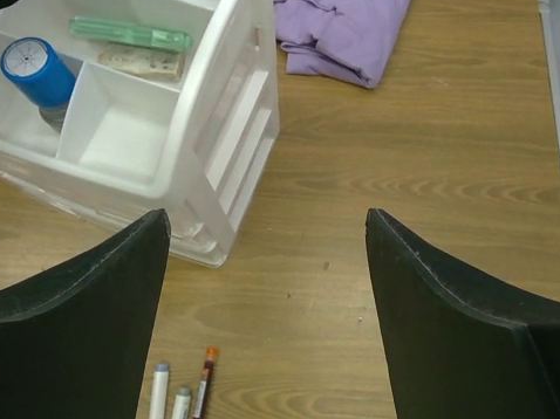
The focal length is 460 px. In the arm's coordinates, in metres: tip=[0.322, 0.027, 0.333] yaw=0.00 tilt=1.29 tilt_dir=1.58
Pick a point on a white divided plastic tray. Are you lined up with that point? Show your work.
White divided plastic tray: pixel (181, 146)
Where the gripper would land if lowered vertically: (285, 315)
Gap right in the picture ≈ -0.051 m
Gap up in the picture ≈ 0.065 m
Picture right, in the arm's axes = (cos(yaw), sin(yaw)) = (cos(0.00), sin(0.00)) = (1.000, 0.000)
Picture up, in the arm's axes = (-sin(yaw), cos(yaw)) = (0.000, 1.000)
Move = gap right × picture right + gap up × picture up = -0.051 × (1.000, 0.000) + 0.065 × (0.000, 1.000) = (-0.051, 0.065) m
Goal = tip + move = (0.322, 0.027) + (-0.051, 0.065) = (0.271, 0.092) m
Length of the move = √((-0.051)² + 0.065²) = 0.083 m
Lined up (within 0.02 m)? 0.083 ≥ 0.02, so no
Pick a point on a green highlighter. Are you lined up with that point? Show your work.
Green highlighter: pixel (91, 28)
Where the gripper would land if lowered vertically: (285, 315)
Gap right in the picture ≈ -0.118 m
Gap up in the picture ≈ 0.153 m
Picture right, in the arm's axes = (cos(yaw), sin(yaw)) = (cos(0.00), sin(0.00)) = (1.000, 0.000)
Picture up, in the arm's axes = (-sin(yaw), cos(yaw)) = (0.000, 1.000)
Move = gap right × picture right + gap up × picture up = -0.118 × (1.000, 0.000) + 0.153 × (0.000, 1.000) = (-0.118, 0.153) m
Goal = tip + move = (0.322, 0.027) + (-0.118, 0.153) = (0.204, 0.180) m
Length of the move = √((-0.118)² + 0.153²) = 0.193 m
Lined up (within 0.02 m)? 0.193 ≥ 0.02, so no
